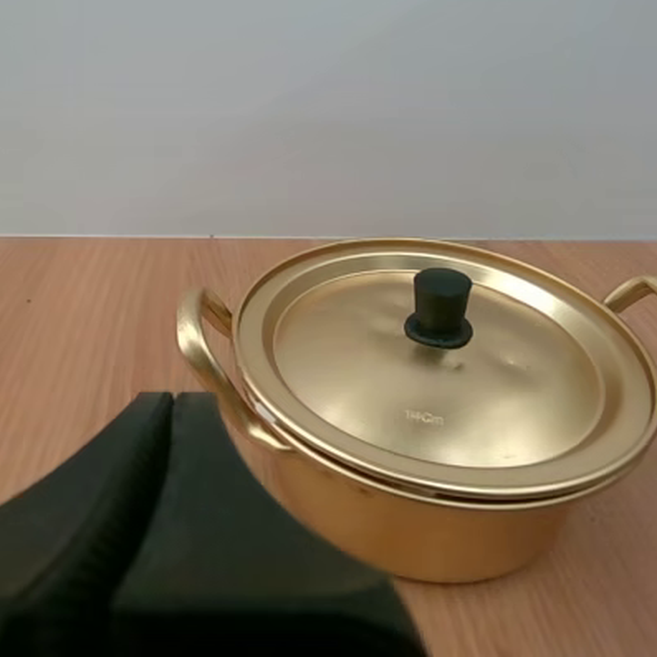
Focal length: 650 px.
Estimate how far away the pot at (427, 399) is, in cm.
22.5
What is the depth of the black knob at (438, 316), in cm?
25.8
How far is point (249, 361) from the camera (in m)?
0.254
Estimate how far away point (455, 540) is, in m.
0.221
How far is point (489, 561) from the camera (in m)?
0.234
